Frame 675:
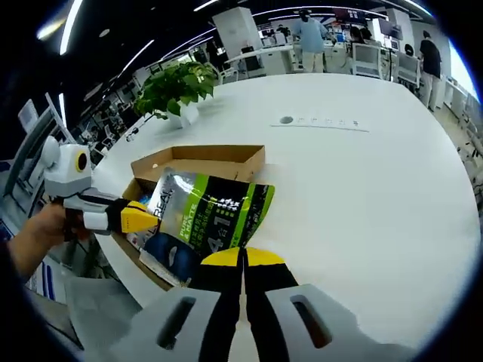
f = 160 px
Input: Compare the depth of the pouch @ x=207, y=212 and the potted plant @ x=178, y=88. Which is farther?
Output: the potted plant
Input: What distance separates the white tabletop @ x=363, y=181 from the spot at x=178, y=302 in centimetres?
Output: 33cm
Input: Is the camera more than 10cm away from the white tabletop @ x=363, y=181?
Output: yes
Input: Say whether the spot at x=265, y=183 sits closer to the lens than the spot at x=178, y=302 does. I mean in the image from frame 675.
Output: no
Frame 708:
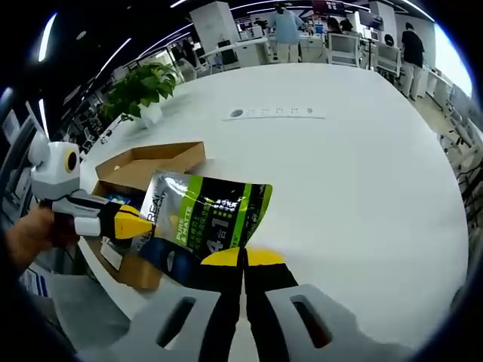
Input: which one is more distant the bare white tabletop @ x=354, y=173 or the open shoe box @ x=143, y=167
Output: the open shoe box
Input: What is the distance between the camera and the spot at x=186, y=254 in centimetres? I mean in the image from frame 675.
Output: 14cm
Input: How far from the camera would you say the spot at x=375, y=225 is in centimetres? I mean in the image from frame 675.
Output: 18cm
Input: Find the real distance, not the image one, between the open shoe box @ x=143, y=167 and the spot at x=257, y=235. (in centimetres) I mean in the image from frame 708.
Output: 31cm
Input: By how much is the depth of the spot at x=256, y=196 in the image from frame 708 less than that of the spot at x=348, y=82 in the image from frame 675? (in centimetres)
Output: 40cm
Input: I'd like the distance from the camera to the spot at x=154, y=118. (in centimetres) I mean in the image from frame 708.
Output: 62cm
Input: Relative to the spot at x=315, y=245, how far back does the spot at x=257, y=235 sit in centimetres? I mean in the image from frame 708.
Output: 3cm
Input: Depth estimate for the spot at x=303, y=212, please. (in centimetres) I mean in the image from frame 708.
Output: 23cm
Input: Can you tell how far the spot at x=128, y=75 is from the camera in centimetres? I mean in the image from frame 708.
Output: 40cm
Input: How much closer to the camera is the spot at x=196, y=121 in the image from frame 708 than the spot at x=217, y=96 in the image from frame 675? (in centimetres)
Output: 34cm
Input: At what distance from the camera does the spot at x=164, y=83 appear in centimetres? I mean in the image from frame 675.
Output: 46cm
